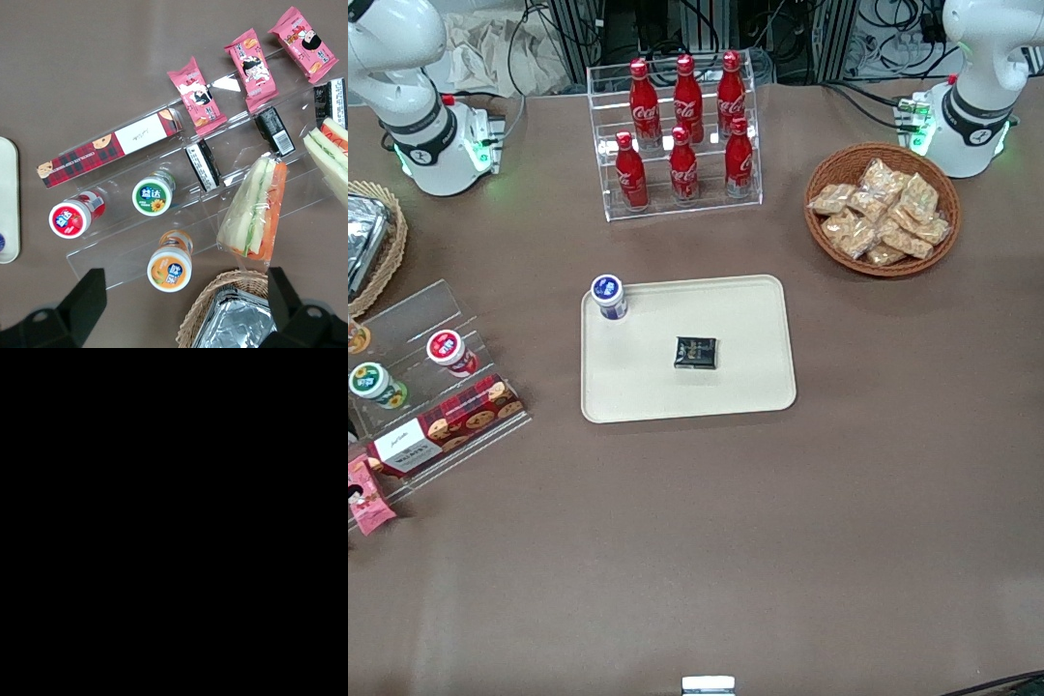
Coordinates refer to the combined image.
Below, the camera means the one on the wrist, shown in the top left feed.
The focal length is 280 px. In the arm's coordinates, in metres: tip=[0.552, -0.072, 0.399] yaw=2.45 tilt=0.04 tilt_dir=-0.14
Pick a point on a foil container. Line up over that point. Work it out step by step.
Foil container: at (236, 319)
Going straight down, the gripper lands at: (206, 183)
Gap right in the picture ≈ 0.050 m
Gap up in the picture ≈ -0.280 m
Picture right, in the arm's axes = (cos(yaw), sin(yaw)) = (cos(2.45), sin(2.45)) = (-0.770, 0.638)
Picture up, in the arm's axes = (-sin(yaw), cos(yaw)) = (-0.638, -0.770)
Move = gap right × picture right + gap up × picture up = 0.050 × (-0.770, 0.638) + (-0.280) × (-0.638, -0.770) = (0.140, 0.248) m
New position = tip + move = (0.552, -0.072) + (0.140, 0.248) = (0.692, 0.176) m
Length of the move = √(0.140² + 0.248²) = 0.285 m
Lined up to begin with (within 0.02 m)? 0.285 ≥ 0.02, so no
